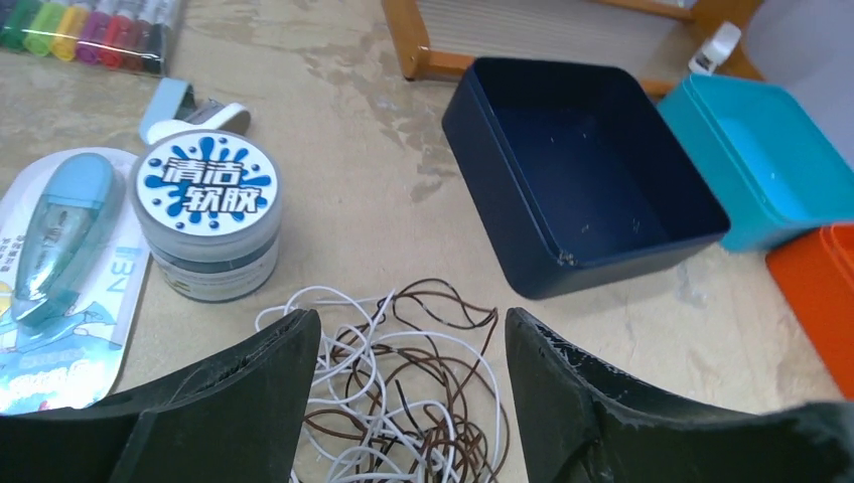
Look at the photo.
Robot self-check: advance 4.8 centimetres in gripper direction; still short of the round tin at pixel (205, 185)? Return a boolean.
True
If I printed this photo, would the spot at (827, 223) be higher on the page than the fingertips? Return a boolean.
True.
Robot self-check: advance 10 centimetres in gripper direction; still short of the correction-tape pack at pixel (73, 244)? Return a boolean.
False
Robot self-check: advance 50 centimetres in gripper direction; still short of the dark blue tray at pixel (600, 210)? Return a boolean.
False
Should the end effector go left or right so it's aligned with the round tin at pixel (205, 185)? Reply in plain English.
To reach the round tin at pixel (205, 185), the hand has to go left.
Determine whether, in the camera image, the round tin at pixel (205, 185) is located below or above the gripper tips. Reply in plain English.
The round tin at pixel (205, 185) appears above the gripper tips in the camera image.
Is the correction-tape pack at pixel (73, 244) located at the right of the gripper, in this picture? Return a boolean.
False
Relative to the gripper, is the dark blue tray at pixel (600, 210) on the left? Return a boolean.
False
